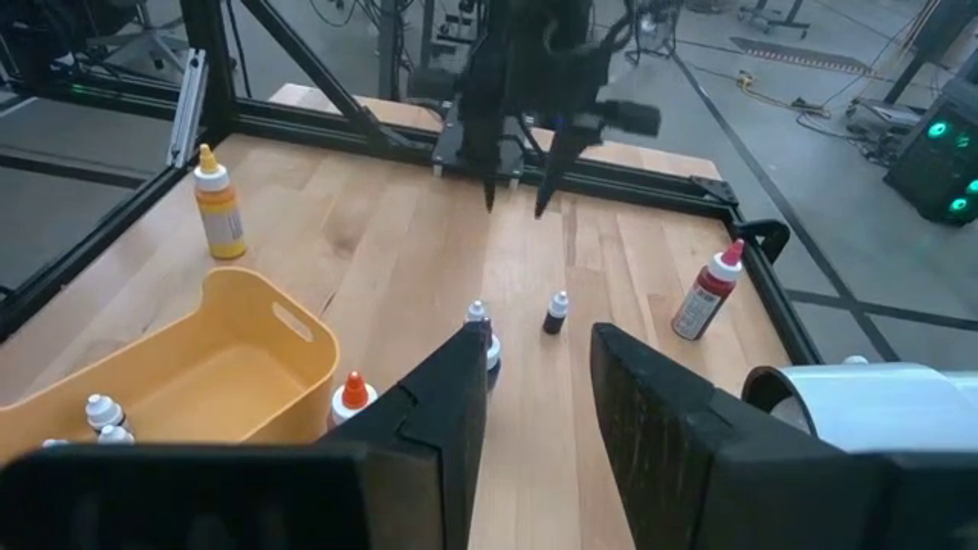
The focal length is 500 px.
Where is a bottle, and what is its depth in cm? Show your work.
Pixel: (216, 193)
Endpoints: (202, 146), (231, 257)
Apparent span = sqrt((231 - 202)^2 + (257 - 146)^2) = 115 px
Actual span: about 11.2 cm
Depth = focal length * actual span / apparent span = 500 * 11.2 / 115 = 48.7 cm
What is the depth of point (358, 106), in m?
0.66
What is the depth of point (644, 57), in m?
4.08
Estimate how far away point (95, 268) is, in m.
0.47
